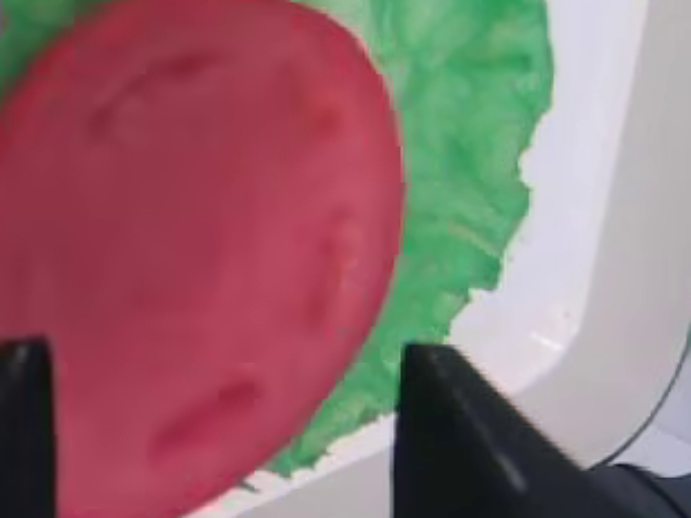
1. How far apart are the spot at pixel [525, 201] and the tomato slice at [174, 248] in real space, point to point, in centimetres?
9.4
2. What distance is the tomato slice at [174, 248] from the camera at, in centimetres?
14.3
3. The spot at pixel [214, 172] vs the spot at pixel [525, 201]: is the first one nearer the camera? Write 1 for yes and 0 for no.
1
4. Which is at a greater distance from the camera, the spot at pixel [66, 93] or the spot at pixel [559, 179]?
spot at pixel [559, 179]
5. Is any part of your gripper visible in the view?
Yes, dark gripper fingers show at the lower part of the view.
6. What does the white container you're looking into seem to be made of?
Smooth, glossy plastic, or possibly ceramic
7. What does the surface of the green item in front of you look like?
It looks crinkled, with lighter and darker green patches and a ragged edge.
